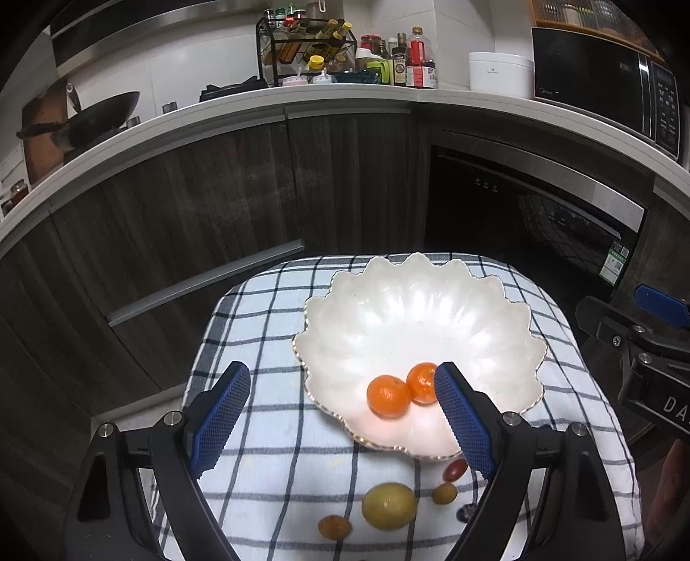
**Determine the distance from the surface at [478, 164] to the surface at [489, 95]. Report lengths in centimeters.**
About 19.1 cm.

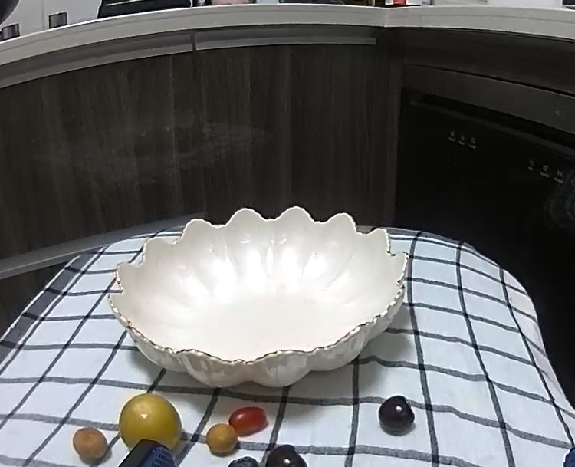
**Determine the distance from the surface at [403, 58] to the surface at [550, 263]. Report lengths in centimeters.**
About 50.7 cm.

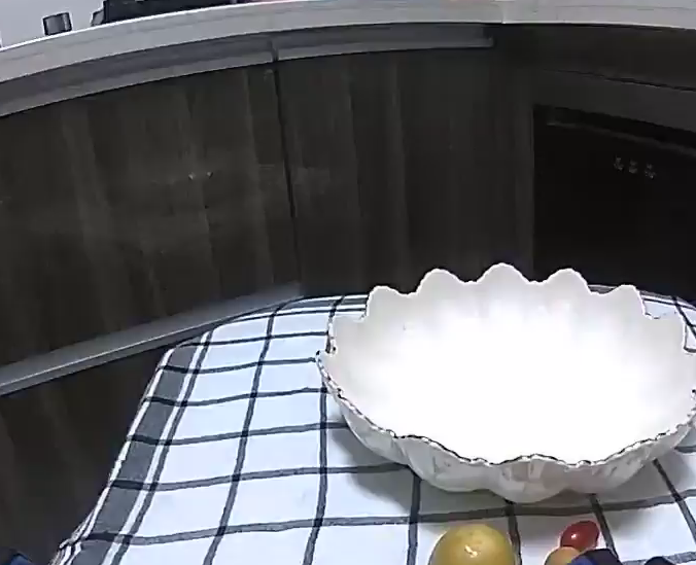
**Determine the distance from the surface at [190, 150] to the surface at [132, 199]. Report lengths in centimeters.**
About 9.5 cm.

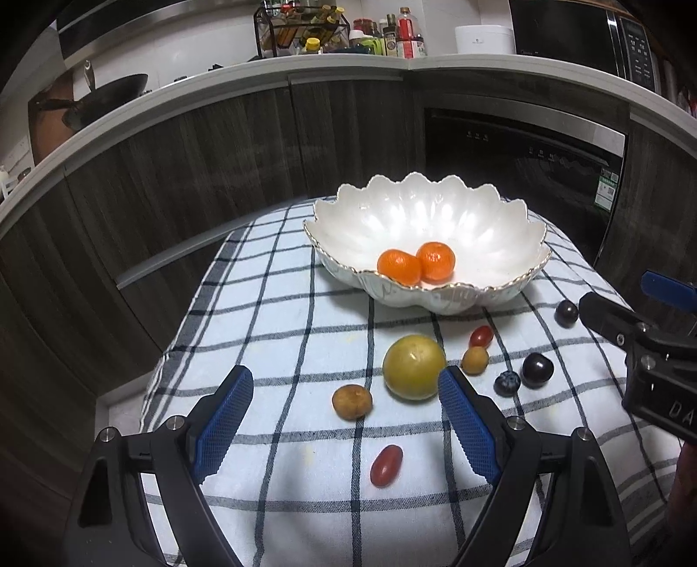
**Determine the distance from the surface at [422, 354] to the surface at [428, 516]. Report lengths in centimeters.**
About 11.1 cm.

